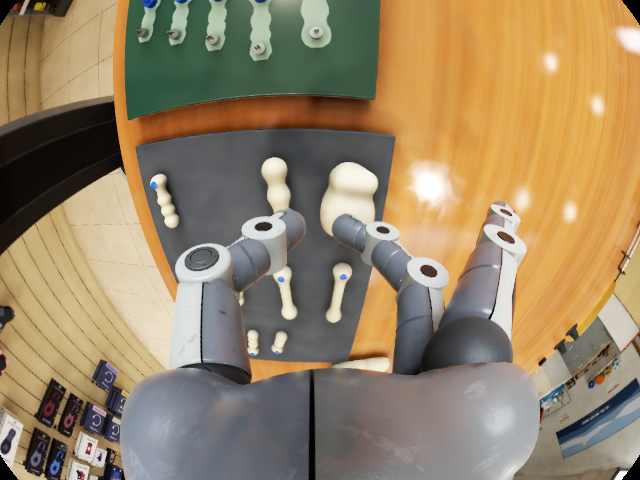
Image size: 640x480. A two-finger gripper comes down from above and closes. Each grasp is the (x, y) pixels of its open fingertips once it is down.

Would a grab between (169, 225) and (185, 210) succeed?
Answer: Yes

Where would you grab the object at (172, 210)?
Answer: [[147, 191], [191, 207]]

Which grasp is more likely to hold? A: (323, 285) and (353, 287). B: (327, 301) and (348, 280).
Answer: A

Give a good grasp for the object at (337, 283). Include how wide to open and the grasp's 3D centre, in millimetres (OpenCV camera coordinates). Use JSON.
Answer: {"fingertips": [[324, 290], [350, 291]], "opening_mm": 34, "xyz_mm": [22, 64, 288]}

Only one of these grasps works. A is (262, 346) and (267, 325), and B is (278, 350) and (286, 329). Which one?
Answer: B

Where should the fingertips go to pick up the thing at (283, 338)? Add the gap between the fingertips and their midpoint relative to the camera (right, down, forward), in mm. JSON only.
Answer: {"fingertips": [[269, 337], [289, 342]], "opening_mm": 35, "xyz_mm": [-66, 163, 351]}

